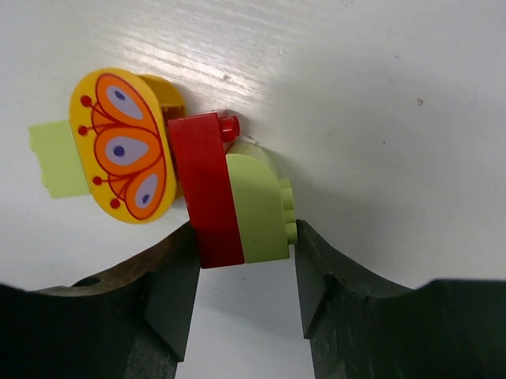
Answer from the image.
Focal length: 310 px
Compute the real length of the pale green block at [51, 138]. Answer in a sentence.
The physical length of the pale green block at [51, 138] comes to roughly 31 millimeters.
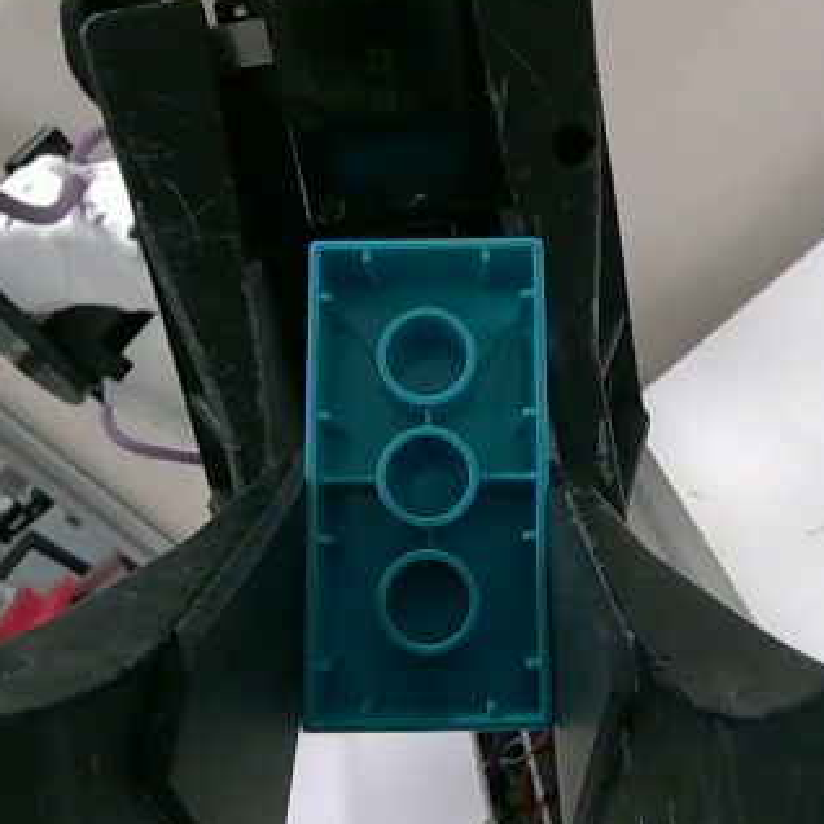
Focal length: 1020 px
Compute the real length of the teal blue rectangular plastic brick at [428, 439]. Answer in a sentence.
The physical length of the teal blue rectangular plastic brick at [428, 439] comes to roughly 62 millimeters.
